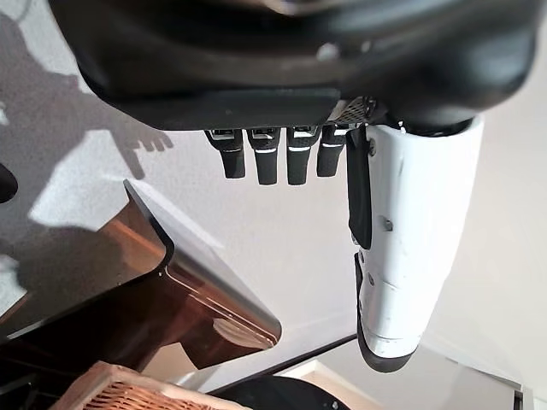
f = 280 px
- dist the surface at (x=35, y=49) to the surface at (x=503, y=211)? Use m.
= 1.43
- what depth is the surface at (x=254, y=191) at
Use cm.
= 80
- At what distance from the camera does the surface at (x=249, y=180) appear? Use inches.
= 31
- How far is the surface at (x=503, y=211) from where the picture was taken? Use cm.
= 107
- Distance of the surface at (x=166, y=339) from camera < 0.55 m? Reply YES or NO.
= YES
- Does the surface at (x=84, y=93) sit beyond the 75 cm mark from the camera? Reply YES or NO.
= NO
